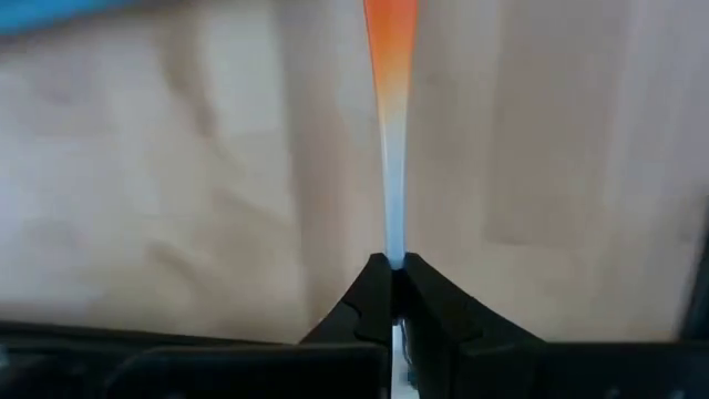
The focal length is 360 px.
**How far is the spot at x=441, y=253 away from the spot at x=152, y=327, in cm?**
Approximately 19.1 cm.

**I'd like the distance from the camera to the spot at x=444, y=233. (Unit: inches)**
Approximately 6.8 in.

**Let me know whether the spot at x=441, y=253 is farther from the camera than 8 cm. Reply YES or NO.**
YES.

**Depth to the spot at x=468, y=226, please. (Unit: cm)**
Approximately 16.9 cm.

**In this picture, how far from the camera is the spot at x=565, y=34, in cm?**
Approximately 13.7 cm.

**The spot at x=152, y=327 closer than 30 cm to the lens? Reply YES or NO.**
YES.

